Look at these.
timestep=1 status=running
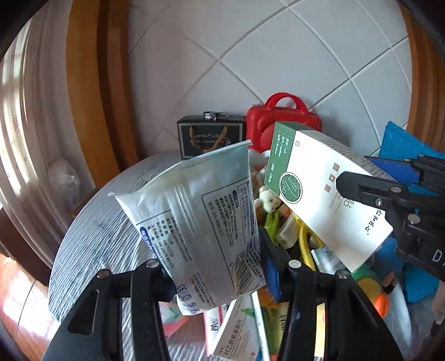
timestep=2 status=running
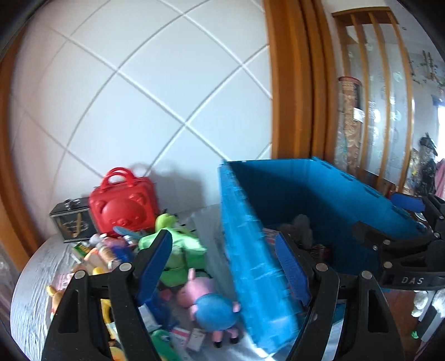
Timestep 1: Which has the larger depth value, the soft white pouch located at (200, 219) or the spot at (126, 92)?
spot at (126, 92)

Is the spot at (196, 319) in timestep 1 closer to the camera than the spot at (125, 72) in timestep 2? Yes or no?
yes

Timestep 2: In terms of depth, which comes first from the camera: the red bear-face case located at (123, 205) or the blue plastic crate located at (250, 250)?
blue plastic crate

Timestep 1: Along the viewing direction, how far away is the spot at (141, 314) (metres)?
0.044

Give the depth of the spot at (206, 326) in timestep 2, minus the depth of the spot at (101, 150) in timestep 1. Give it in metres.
-0.437

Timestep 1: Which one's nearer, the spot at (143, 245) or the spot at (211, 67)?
spot at (143, 245)

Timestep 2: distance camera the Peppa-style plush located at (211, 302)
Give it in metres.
0.328

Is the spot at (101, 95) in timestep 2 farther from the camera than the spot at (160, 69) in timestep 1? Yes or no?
no

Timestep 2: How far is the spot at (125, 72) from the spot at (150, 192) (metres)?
0.537

